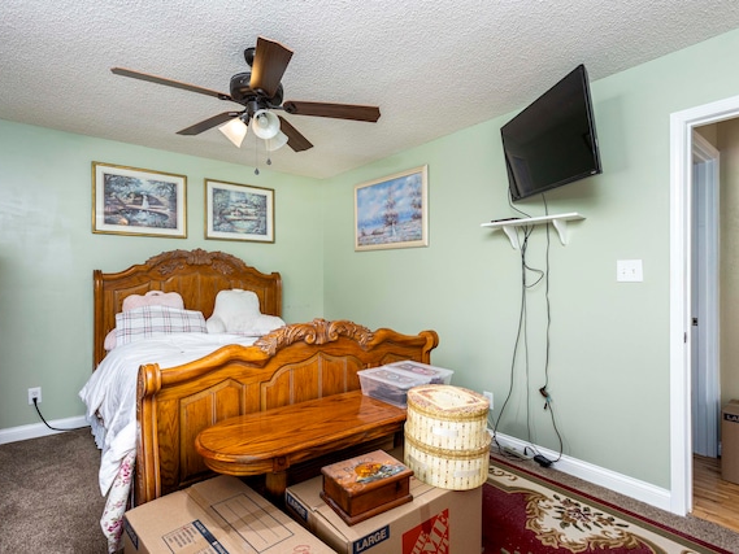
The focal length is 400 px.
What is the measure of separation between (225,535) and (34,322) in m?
2.80

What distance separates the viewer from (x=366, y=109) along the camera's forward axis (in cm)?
203

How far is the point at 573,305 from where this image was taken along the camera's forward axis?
256 cm

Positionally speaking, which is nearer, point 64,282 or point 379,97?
point 379,97

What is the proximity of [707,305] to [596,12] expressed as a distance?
2.14 m

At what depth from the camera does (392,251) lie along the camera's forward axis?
378cm

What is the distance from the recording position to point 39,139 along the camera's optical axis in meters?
3.01

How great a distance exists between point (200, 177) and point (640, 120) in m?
3.48

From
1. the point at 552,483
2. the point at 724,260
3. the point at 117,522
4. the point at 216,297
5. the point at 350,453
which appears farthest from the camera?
the point at 216,297

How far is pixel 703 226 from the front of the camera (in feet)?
9.23

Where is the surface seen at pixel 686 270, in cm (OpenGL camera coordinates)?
(163, 3, -213)

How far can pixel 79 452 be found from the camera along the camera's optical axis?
271cm

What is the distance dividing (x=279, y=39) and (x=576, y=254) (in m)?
2.09

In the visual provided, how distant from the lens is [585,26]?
6.29ft

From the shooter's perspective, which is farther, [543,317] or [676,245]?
[543,317]

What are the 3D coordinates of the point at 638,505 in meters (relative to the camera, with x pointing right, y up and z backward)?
(1.43, -1.22, -2.19)

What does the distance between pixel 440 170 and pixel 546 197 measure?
935 mm

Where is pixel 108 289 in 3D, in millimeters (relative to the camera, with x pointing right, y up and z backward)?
(-2152, -107, -3209)

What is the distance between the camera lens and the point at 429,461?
1.53 meters

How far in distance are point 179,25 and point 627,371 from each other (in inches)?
116

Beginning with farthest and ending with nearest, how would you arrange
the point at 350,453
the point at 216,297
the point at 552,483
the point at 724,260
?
the point at 216,297 > the point at 724,260 > the point at 552,483 > the point at 350,453

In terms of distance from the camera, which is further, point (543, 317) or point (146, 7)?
point (543, 317)

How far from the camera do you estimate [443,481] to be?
4.92 ft
